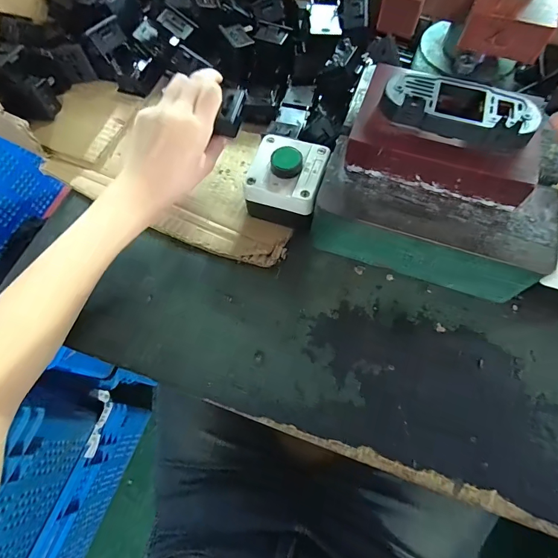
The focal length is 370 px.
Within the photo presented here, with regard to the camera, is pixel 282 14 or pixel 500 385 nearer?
pixel 500 385

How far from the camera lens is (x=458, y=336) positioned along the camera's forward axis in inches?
13.02

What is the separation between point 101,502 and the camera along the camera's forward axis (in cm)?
85.9

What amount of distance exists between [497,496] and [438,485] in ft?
0.139

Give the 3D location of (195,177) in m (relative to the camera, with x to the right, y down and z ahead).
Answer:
(-0.076, -0.093, 0.327)

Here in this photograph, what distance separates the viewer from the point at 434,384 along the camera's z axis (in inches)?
12.49

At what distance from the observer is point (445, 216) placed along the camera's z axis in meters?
0.302

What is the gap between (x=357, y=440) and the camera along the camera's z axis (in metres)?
0.300

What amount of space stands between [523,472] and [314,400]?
0.165m

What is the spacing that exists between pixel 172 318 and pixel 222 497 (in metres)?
0.253

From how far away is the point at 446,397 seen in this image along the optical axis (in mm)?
313

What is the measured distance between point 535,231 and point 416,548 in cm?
34.8

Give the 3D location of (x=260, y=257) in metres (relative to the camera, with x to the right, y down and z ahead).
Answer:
(-0.018, -0.022, 0.353)

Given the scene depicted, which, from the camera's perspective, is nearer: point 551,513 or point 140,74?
point 551,513

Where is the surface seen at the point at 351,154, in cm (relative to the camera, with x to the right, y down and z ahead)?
(6.0, -10.4, 30.0)

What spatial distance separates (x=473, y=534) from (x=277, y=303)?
1.070ft

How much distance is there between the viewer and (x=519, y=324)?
334 millimetres

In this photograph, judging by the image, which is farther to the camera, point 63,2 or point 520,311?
point 63,2

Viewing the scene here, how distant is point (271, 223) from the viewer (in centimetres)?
36.6

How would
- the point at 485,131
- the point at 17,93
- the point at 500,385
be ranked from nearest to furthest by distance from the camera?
the point at 485,131 → the point at 500,385 → the point at 17,93

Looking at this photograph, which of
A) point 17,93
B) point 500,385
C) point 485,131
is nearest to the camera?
point 485,131

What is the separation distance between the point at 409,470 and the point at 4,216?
87.7 centimetres

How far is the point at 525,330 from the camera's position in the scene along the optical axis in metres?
0.331
